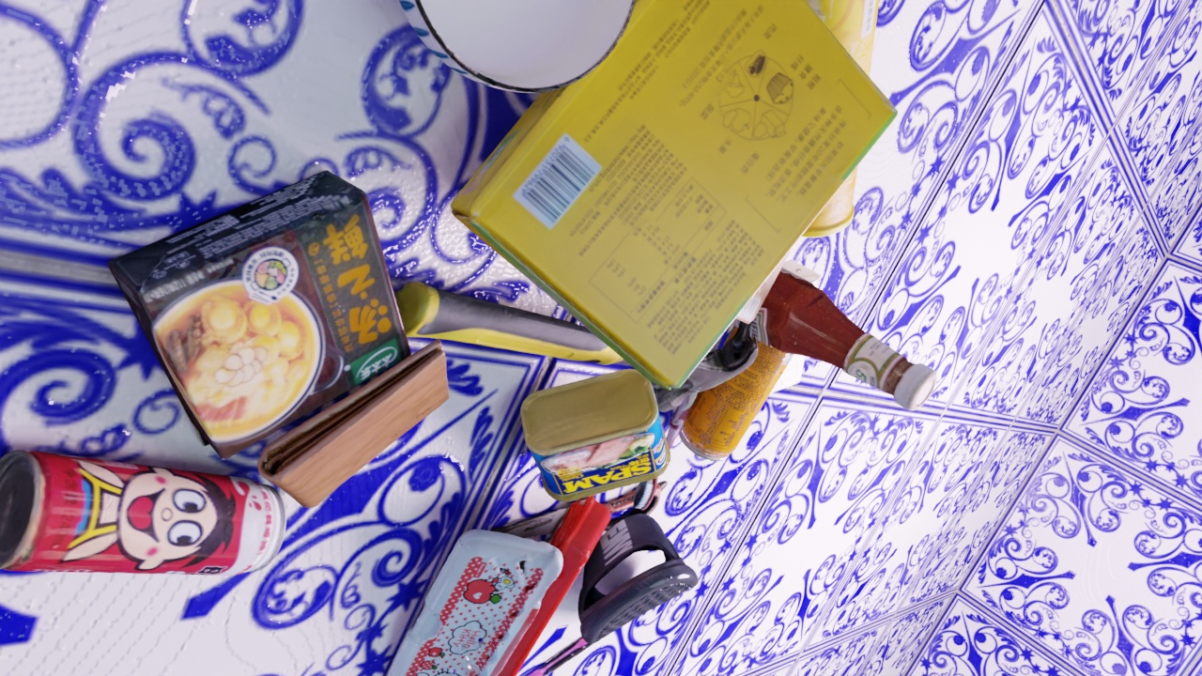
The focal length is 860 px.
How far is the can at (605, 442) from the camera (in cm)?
63.8
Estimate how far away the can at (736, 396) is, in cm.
77.7
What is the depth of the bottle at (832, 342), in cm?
67.3
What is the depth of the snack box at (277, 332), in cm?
44.0
